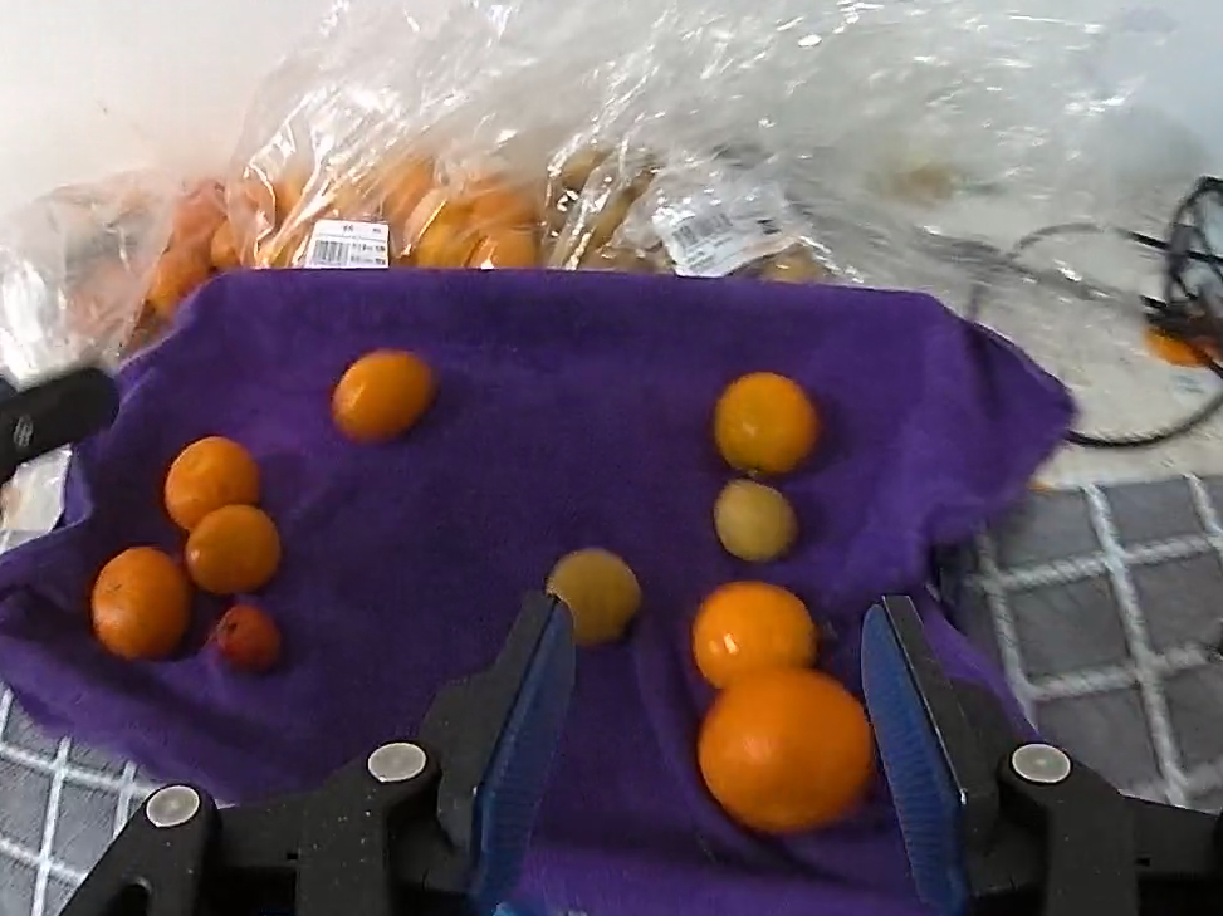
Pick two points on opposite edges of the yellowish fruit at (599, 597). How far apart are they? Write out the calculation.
True size ≈ 2.8 cm
Edges: (574, 552), (621, 635)
Size in pixels = √((621 − 574)² + (635 − 552)²) = 95 px
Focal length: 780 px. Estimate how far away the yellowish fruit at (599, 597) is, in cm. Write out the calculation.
Depth = focal length × true size / size in pixels = 780 × 2.8 / 95 = 23.0 cm
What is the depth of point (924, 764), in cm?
7.4
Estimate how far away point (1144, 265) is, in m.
0.326
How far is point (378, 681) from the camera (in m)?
0.215
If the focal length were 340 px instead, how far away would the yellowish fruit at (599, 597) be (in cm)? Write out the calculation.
Depth = focal length × true size / size in pixels = 340 × 2.8 / 95 = 10.0 cm
